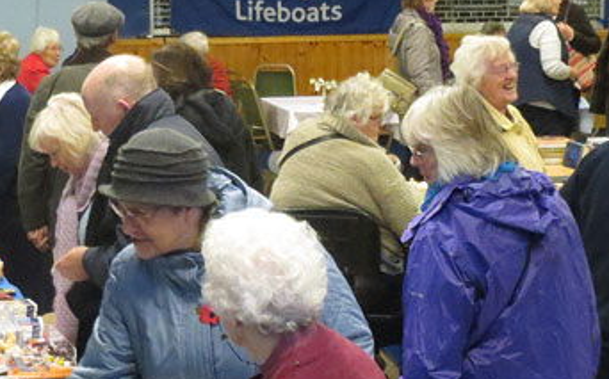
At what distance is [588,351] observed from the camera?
3616 mm

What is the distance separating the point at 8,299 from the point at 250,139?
2.29 metres

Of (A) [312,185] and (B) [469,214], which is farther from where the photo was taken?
(A) [312,185]

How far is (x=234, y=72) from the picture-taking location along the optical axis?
1312cm

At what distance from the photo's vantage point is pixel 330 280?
3.24 meters

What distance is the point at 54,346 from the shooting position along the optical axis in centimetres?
465

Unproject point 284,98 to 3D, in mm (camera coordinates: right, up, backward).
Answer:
(-170, 751, -12418)

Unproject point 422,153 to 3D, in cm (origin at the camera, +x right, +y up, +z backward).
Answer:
(29, 9, -374)

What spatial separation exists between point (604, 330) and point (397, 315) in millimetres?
1468

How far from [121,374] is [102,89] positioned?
1.72 m

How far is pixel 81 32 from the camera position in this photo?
6.81 metres

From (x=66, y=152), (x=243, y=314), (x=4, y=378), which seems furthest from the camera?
(x=66, y=152)

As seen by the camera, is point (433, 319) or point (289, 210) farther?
point (289, 210)

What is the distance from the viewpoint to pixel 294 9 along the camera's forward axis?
44.2 ft

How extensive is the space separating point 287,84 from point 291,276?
10640mm

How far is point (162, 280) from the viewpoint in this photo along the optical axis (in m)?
3.22

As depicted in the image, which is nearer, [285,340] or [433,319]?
[285,340]

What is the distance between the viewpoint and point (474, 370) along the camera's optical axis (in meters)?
3.49

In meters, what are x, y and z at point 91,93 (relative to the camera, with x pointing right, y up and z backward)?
(-0.69, 0.31, -4.82)

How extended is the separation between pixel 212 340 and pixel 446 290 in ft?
1.96

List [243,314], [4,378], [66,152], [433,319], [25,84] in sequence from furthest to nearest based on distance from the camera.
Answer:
[25,84] > [66,152] > [4,378] > [433,319] > [243,314]

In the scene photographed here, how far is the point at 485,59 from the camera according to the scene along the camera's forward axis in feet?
17.3

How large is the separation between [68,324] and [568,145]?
9.82 ft
